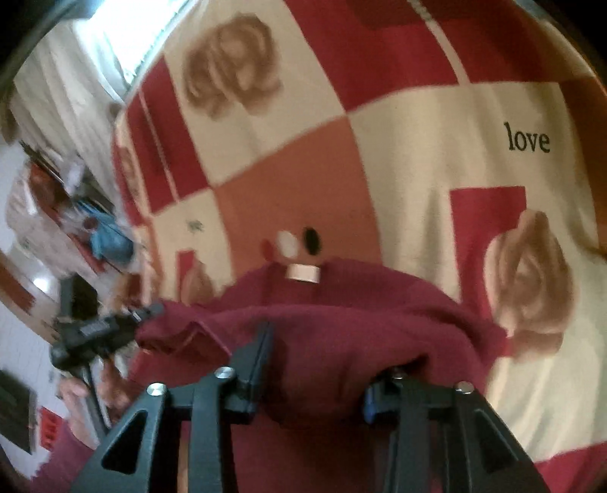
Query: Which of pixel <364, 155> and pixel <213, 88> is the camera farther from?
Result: pixel <213, 88>
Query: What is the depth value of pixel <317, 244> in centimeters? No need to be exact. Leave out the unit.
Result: 28
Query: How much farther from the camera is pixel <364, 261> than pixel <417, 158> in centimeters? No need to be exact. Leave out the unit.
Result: 6
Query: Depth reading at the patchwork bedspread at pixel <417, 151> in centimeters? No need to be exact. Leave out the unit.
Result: 17
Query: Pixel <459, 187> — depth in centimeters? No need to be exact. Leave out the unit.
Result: 17
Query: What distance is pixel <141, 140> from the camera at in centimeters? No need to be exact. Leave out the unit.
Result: 37
